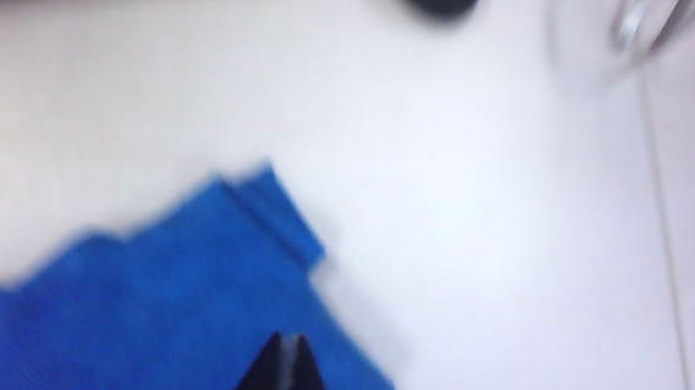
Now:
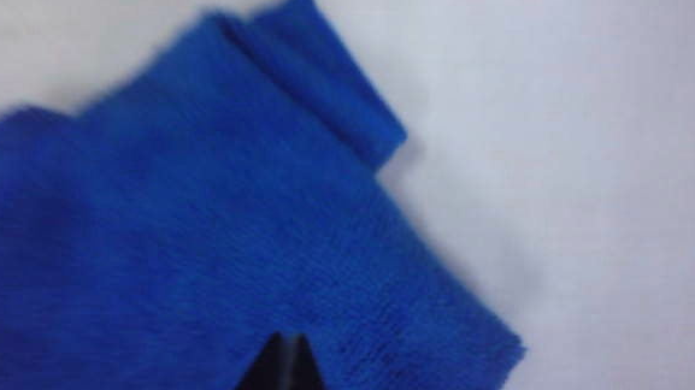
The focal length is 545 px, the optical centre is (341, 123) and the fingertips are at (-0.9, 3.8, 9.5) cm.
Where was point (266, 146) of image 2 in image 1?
[243, 252]
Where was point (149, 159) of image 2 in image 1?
[172, 258]
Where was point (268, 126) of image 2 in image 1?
[244, 240]
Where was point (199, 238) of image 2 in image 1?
[199, 308]
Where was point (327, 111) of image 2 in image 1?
[278, 234]
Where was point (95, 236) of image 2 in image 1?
[135, 306]
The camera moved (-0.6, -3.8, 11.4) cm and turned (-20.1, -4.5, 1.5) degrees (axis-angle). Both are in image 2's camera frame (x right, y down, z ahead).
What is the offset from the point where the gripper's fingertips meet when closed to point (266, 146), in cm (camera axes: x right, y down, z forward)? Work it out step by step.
Same point in image 1: (243, 252)
Lens distortion: small
Corrected for the turn = (243, 252) rotated by (20.1, 4.5, -1.5) degrees = (289, 60)
Shift in y = 60 − 146 = -86 px
Pixels from centre = 60 − 123 = -63 px
Depth = (focal length × move down − pixels from centre × move ahead) ÷ shift = (545 × (-3.8) − (-63) × 11.4) ÷ (-86) = (-2071 − (-718.2)) ÷ (-86) = -1352.8 ÷ (-86) = 15.7 cm
Right of the camera = (x − centre x) × depth ÷ focal length = (266 − 341) × 15.7 ÷ 545 = -2.2 cm
Down from the camera = (y − centre y) × depth ÷ focal length = (146 − 123) × 15.7 ÷ 545 = 0.7 cm
From the fingertips = (right, down, depth) − fingertips = (-2.2, 0.7, 15.7) − (-0.9, 3.8, 9.5) = (-1.3, -3.1, 6.2) cm
If I closed now, would that point be between the fingertips? no
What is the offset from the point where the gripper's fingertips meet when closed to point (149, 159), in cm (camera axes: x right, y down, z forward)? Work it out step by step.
Same point in image 1: (172, 258)
Lens distortion: small
Corrected for the turn = (172, 258) rotated by (20.1, 4.5, -1.5) degrees = (223, 67)
Shift in y = 67 − 159 = -92 px
Pixels from centre = 67 − 123 = -56 px
Depth = (focal length × move down − pixels from centre × move ahead) ÷ shift = (545 × (-3.8) − (-56) × 11.4) ÷ (-92) = (-2071 − (-638.4)) ÷ (-92) = -1432.6 ÷ (-92) = 15.6 cm
Right of the camera = (x − centre x) × depth ÷ focal length = (149 − 341) × 15.6 ÷ 545 = -5.5 cm
Down from the camera = (y − centre y) × depth ÷ focal length = (159 − 123) × 15.6 ÷ 545 = 1.0 cm
From the fingertips = (right, down, depth) − fingertips = (-5.5, 1.0, 15.6) − (-0.9, 3.8, 9.5) = (-4.6, -2.8, 6.1) cm
If I closed now, would that point be between the fingertips? no
